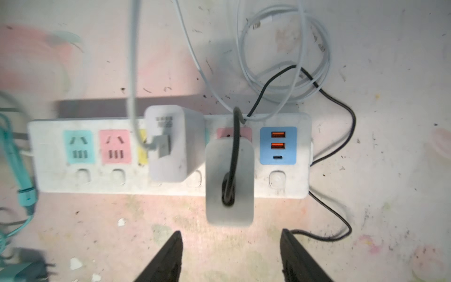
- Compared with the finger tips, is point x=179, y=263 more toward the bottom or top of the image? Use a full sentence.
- Point x=179, y=263 is closer to the bottom edge than the finger tips.
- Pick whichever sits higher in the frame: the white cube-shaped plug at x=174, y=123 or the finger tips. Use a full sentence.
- In the frame, the white cube-shaped plug at x=174, y=123 appears higher than the finger tips.
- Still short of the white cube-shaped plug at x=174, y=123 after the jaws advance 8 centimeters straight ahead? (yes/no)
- No.
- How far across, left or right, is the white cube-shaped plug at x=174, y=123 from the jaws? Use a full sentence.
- The lateral move that lines the hand up with the white cube-shaped plug at x=174, y=123 is 0.037 meters left.
